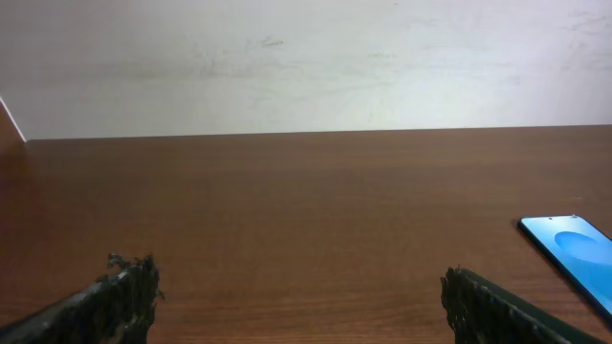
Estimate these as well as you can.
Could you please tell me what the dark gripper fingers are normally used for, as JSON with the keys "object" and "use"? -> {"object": "gripper fingers", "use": "grasping and holding objects"}
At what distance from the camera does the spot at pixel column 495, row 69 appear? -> 565 millimeters.
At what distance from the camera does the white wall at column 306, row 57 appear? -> 550 millimeters.
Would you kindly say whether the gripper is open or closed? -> The gripper is open.
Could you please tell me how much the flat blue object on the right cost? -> I'm sorry, but the price of the blue object can't be told from a photo.
